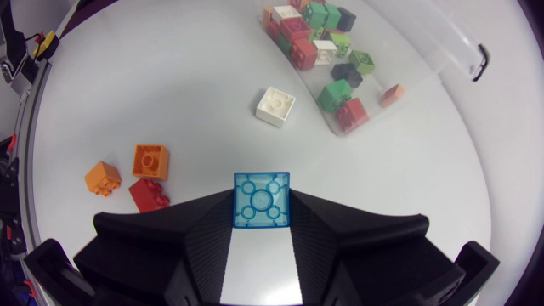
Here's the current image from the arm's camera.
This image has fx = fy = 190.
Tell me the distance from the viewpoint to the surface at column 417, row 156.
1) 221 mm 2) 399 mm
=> 1
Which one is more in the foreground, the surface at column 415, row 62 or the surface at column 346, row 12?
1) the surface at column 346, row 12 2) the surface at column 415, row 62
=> 2
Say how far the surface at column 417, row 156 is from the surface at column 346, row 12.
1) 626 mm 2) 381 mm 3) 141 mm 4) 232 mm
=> 4
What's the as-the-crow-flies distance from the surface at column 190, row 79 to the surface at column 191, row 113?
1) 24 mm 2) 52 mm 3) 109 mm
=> 2
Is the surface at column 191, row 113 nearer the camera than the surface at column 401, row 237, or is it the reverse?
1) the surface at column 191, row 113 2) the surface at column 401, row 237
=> 2
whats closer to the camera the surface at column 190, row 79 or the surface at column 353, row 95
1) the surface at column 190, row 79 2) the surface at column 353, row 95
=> 2
